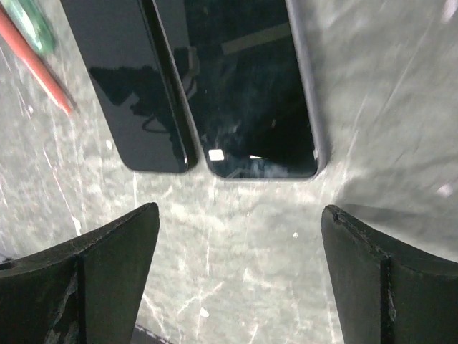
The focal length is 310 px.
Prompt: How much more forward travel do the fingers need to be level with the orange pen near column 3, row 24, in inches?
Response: around 6.2 inches

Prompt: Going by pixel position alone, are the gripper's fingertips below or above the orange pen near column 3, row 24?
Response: below

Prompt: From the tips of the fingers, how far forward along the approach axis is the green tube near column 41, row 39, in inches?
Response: around 5.1 inches

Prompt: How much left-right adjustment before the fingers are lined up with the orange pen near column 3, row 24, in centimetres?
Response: left 18.8 centimetres

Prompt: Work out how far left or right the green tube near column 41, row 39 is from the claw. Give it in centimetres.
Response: left 14.5 centimetres

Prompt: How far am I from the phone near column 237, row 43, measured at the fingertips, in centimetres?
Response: around 7.7 centimetres

